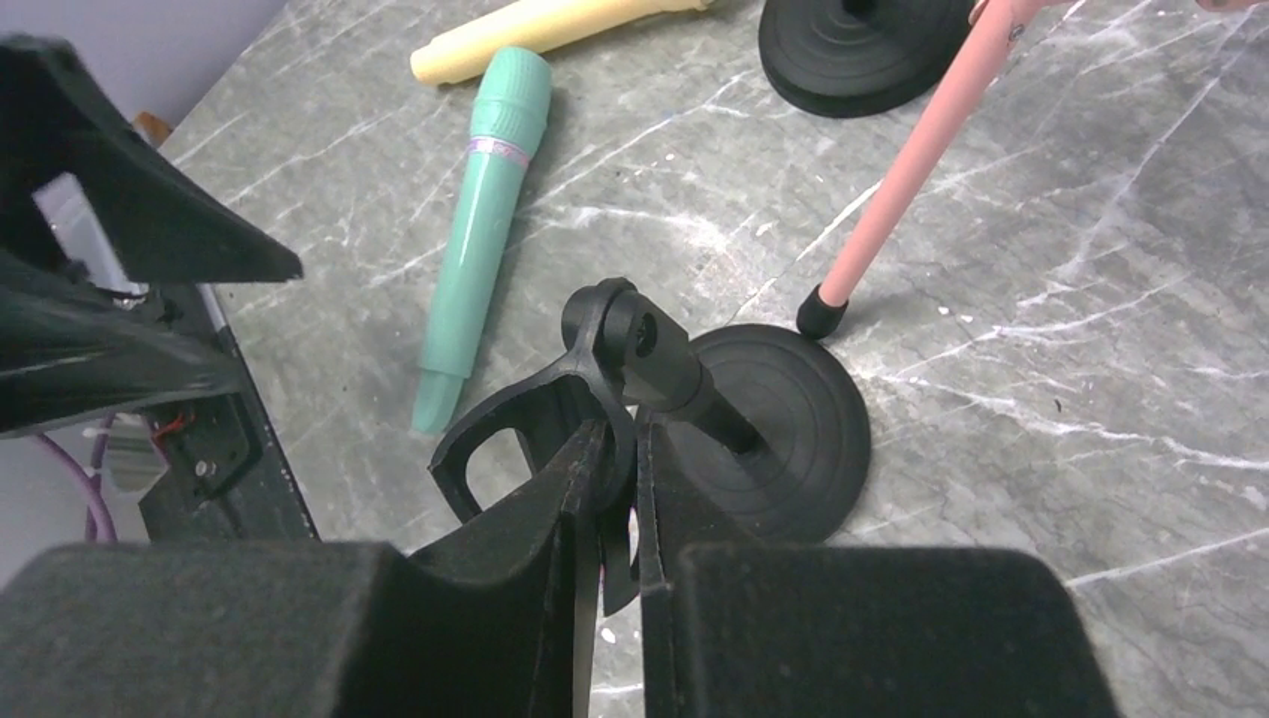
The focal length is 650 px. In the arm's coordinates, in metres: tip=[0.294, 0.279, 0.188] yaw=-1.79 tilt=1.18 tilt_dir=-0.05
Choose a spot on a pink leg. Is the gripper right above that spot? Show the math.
Pink leg: pixel (913, 165)
Going straight down, the gripper lands at: (775, 489)
Offset right in the picture ≈ 0.072 m
Offset up in the picture ≈ 0.105 m
Picture right, in the arm's axes = (cos(yaw), sin(yaw)) = (cos(-1.79), sin(-1.79)) = (-0.217, -0.976)
Picture up, in the arm's axes = (-sin(yaw), cos(yaw)) = (0.976, -0.217)
Move = offset right × picture right + offset up × picture up = 0.072 × (-0.217, -0.976) + 0.105 × (0.976, -0.217) = (0.087, -0.093) m
New position = tip + move = (0.294, 0.279) + (0.087, -0.093) = (0.381, 0.186) m
Distance to move = √(0.087² + (-0.093)²) = 0.127 m
Lined up (within 0.02 m)? 0.127 ≥ 0.02, so no
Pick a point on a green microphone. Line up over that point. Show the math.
Green microphone: pixel (476, 225)
Going straight down, the gripper lands at: (775, 489)
Offset right in the picture ≈ -0.161 m
Offset up in the picture ≈ 0.155 m
Picture right, in the arm's axes = (cos(yaw), sin(yaw)) = (cos(-1.79), sin(-1.79)) = (-0.217, -0.976)
Picture up, in the arm's axes = (-sin(yaw), cos(yaw)) = (0.976, -0.217)
Move = offset right × picture right + offset up × picture up = -0.161 × (-0.217, -0.976) + 0.155 × (0.976, -0.217) = (0.186, 0.124) m
New position = tip + move = (0.294, 0.279) + (0.186, 0.124) = (0.480, 0.403) m
Distance to move = √(0.186² + 0.124²) = 0.224 m
Lined up to begin with (within 0.02 m)? 0.224 ≥ 0.02, so no
